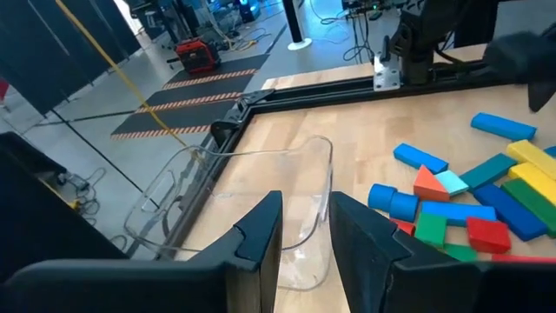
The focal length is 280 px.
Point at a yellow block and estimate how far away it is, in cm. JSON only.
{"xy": [524, 151], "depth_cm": 35.7}
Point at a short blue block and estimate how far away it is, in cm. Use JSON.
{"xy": [415, 157], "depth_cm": 40.6}
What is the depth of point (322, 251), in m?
0.35
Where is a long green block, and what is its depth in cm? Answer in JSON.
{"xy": [516, 187], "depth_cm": 32.6}
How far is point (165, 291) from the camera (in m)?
0.04
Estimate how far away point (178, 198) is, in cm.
45.6
